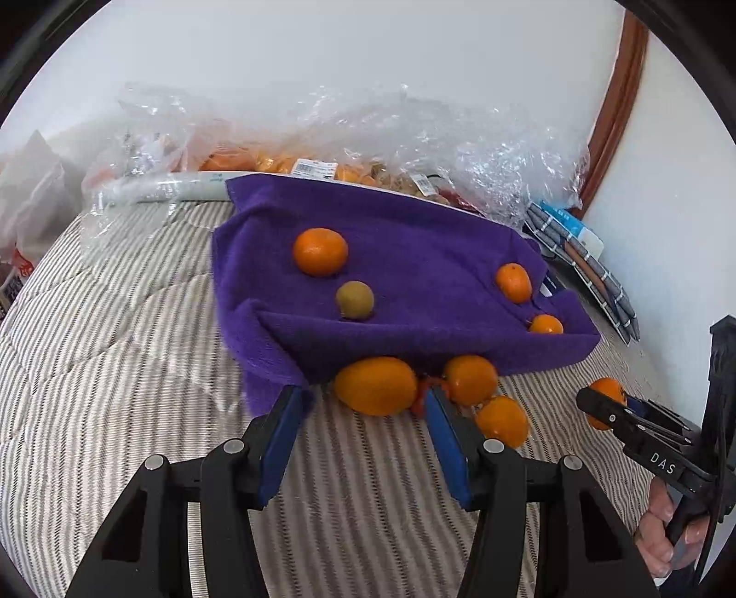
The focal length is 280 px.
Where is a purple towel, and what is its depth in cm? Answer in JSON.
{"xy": [414, 276], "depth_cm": 24.4}
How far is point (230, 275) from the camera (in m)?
0.141
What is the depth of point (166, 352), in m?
0.137
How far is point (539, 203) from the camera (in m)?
0.367
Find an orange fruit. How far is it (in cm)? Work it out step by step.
Pixel: (375, 385)
Edges: (333, 391), (419, 382)
Size in the image = √((419 − 333)² + (391 − 382)²) = 86 px
Real size ≈ 4.4 cm
Distance = focal length × real size / size in the image = 280 × 4.4 / 86 = 14.3 cm
